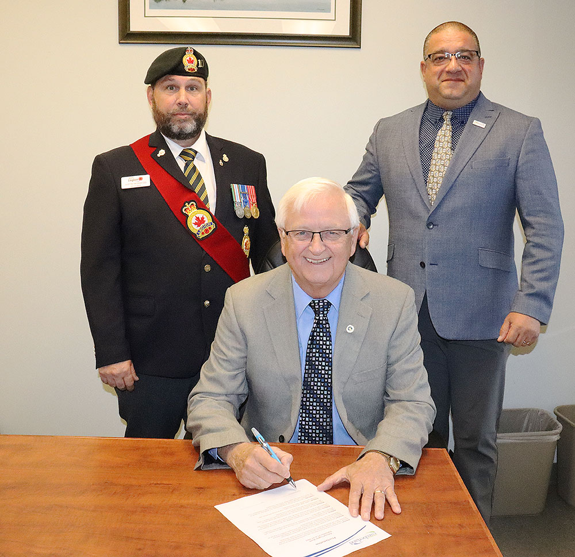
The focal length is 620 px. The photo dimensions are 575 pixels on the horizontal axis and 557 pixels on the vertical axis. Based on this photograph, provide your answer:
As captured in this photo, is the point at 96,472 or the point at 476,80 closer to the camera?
the point at 96,472

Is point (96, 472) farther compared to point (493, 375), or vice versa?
point (493, 375)

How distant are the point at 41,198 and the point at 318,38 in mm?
1571

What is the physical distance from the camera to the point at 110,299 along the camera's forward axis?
2.17 m

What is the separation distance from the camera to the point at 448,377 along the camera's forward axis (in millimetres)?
2385

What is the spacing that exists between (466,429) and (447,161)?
1.00 metres

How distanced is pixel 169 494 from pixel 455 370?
137cm

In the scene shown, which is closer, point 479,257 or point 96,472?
point 96,472

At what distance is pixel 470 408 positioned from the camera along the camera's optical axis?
7.57 ft

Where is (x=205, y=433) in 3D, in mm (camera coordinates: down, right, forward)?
(373, -198, 1503)

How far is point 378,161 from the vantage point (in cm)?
247

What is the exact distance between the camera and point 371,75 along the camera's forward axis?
3.03m

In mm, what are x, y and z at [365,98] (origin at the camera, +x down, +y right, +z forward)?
(-883, 384, 3047)

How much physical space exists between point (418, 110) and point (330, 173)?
0.79 meters

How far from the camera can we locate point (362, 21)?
2973 millimetres

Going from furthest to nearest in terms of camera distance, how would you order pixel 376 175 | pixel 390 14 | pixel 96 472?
pixel 390 14, pixel 376 175, pixel 96 472

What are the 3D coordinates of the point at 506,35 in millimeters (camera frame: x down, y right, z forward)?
(-1165, 1051, 2984)

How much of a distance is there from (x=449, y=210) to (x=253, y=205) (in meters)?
0.72

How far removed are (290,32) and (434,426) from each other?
1.92m

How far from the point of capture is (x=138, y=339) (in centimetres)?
224

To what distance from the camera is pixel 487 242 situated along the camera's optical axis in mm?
2256

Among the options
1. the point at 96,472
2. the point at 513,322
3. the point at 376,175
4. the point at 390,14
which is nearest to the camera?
the point at 96,472

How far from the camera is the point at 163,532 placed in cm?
114
